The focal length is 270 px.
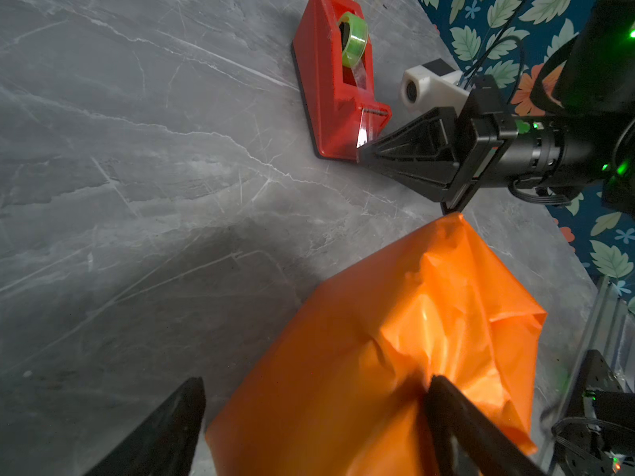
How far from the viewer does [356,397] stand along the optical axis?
85 mm

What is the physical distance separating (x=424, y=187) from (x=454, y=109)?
62 mm

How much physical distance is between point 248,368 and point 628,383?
0.659 metres

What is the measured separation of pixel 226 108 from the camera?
244 mm

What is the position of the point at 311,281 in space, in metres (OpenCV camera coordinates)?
(-0.005, 0.035, 0.225)

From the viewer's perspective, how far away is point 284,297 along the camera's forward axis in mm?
210

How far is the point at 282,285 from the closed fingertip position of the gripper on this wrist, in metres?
0.122

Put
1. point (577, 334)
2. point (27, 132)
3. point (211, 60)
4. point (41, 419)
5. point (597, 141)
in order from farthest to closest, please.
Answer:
point (577, 334) > point (211, 60) > point (597, 141) > point (27, 132) > point (41, 419)

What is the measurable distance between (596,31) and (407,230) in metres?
0.192

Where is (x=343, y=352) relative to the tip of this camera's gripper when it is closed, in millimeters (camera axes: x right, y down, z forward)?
(8, -11, 4)

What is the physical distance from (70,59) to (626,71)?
39.0cm

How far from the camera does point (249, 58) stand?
27.5 centimetres

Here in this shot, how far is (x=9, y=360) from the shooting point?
13.7 centimetres

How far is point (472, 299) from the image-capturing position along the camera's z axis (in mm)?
106

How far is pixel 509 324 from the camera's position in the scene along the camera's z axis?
113mm

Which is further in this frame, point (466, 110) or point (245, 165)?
point (245, 165)

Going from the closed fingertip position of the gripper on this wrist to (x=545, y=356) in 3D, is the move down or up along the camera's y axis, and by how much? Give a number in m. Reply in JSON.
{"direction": "down", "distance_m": 0.106}

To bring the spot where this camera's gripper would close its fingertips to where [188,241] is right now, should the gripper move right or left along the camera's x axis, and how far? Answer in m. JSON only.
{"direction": "left", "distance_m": 0.094}

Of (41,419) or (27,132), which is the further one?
(27,132)

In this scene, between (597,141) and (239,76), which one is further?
(239,76)

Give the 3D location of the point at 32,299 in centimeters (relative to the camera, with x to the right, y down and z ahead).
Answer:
(-15.8, 3.2, 14.9)

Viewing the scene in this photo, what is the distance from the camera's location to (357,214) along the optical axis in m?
0.271

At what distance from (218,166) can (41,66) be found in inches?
5.13

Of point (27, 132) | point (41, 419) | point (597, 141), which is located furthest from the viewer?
point (597, 141)

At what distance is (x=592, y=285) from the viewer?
20.93 inches

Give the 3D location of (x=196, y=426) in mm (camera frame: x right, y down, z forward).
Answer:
(-40, 59, 89)

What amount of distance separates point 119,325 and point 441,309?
0.585 feet
